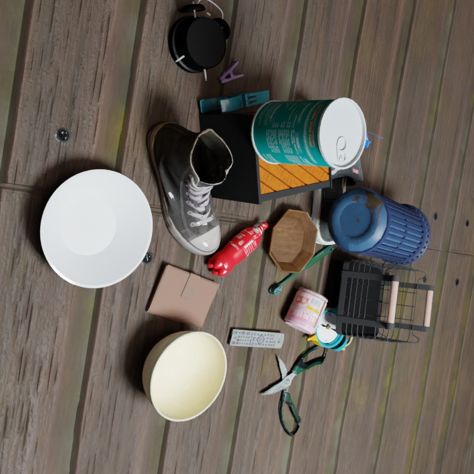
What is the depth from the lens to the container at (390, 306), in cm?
130.9
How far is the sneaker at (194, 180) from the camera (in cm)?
97.3
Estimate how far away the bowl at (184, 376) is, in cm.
101.6
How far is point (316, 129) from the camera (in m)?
0.852
